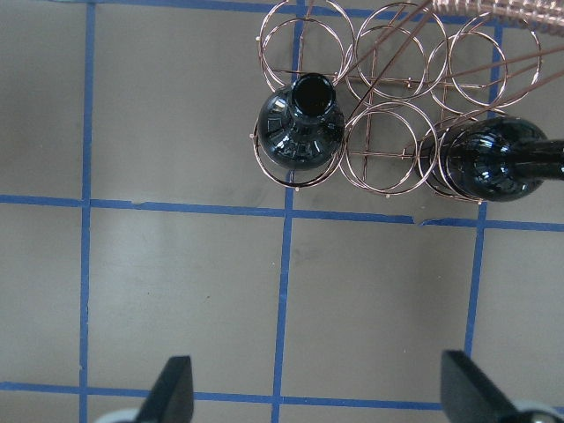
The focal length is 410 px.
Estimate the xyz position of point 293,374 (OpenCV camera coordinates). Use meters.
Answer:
(0.008, 0.209, 0.516)

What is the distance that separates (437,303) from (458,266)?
0.053 m

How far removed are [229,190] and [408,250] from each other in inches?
9.12

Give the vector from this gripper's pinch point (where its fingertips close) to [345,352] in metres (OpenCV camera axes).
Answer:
(0.062, 0.121, 0.354)

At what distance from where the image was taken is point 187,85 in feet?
1.577

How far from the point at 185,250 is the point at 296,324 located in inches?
6.52

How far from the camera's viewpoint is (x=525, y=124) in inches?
12.87

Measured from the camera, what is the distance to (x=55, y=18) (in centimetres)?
47.2

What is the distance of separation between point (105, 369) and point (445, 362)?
0.490 m

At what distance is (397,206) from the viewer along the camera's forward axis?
0.497 meters

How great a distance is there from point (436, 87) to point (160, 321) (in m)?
0.440

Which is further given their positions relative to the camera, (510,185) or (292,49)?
(292,49)

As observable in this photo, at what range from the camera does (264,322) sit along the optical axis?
509mm

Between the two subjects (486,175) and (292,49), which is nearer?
(486,175)

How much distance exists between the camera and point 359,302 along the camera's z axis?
0.508 meters

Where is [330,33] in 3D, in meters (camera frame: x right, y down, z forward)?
(0.050, -0.206, 0.479)

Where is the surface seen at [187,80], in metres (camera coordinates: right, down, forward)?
(-0.118, -0.151, 0.480)

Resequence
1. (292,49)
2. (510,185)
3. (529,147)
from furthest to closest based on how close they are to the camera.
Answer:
(292,49) > (510,185) > (529,147)

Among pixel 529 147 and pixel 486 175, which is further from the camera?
pixel 486 175

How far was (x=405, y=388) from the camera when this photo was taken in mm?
519

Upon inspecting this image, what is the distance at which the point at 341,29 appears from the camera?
476 millimetres

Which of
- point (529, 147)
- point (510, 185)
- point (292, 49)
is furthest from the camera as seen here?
point (292, 49)

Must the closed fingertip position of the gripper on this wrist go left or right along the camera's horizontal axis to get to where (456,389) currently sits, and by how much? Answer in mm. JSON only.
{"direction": "right", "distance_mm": 44}

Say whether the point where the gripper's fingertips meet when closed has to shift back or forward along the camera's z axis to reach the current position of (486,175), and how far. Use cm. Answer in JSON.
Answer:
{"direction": "forward", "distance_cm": 17.2}

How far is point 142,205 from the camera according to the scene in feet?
1.619

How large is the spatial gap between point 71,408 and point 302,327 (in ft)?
1.026

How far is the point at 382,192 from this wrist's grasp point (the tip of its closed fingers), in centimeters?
30.8
